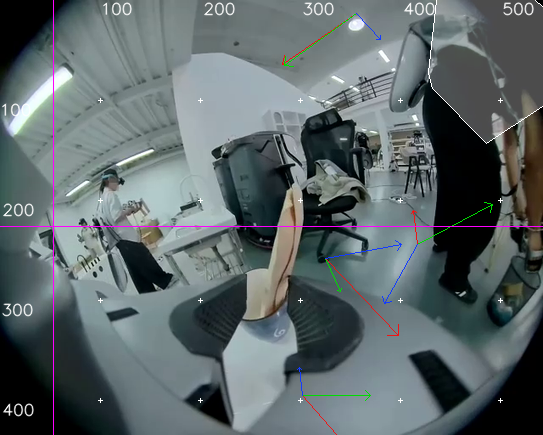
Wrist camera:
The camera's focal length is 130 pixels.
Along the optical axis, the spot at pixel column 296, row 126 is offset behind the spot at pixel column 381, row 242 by 151 centimeters.
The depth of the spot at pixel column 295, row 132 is 239 centimeters.
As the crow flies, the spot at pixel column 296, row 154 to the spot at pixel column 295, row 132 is 165 centimeters.
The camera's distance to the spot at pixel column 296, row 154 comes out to 120 centimeters.
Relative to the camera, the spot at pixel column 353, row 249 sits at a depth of 91 centimeters.
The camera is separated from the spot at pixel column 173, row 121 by 223 centimeters.
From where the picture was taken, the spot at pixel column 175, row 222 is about 139 centimeters away.
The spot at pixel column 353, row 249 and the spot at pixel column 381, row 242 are 26 centimeters apart.
